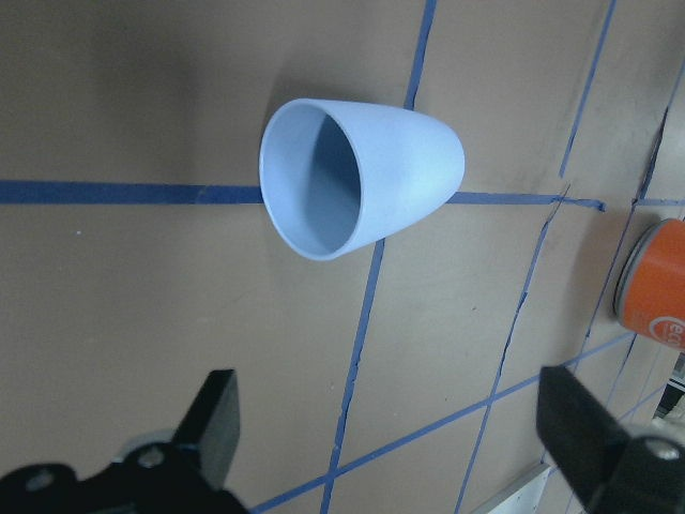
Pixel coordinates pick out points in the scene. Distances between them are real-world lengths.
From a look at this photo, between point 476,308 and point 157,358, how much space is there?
31.3 centimetres

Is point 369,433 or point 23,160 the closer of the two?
point 23,160

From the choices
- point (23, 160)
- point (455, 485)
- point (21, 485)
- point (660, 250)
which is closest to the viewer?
point (21, 485)

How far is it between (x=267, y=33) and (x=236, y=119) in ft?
0.148

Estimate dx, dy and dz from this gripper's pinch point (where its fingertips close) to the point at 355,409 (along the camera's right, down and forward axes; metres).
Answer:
(-0.008, 0.089, 0.254)

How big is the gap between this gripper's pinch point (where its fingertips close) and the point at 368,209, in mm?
92

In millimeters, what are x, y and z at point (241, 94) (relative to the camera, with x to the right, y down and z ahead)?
(-56, -81, 253)

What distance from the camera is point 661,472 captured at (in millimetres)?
91

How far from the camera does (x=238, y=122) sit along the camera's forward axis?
25.7cm

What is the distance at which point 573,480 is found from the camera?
0.399ft

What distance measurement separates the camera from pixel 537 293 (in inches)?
22.39

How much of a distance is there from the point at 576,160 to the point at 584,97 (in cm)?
6.4

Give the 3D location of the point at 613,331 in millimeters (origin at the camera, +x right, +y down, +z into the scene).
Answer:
(426, 124, 812)

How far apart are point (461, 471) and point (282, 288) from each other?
41.2cm

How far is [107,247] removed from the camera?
23.6 cm

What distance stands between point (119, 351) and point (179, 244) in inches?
2.48

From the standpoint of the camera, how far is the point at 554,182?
19.79 inches

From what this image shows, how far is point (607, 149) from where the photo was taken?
1.823 feet

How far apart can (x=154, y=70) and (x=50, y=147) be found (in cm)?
5.5

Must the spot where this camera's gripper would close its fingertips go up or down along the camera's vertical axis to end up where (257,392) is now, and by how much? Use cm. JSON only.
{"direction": "down", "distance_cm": 5.3}

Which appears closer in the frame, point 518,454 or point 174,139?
point 174,139

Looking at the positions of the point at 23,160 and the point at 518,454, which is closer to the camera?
the point at 23,160

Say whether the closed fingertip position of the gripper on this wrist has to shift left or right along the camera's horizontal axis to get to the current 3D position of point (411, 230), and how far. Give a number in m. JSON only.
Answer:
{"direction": "right", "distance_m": 0.034}

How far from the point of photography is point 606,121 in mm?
532

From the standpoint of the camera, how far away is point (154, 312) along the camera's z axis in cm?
26.3

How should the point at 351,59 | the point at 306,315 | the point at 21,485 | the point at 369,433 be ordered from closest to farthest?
the point at 21,485, the point at 351,59, the point at 306,315, the point at 369,433

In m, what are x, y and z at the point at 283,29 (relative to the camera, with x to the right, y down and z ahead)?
(-0.035, -0.115, 0.256)
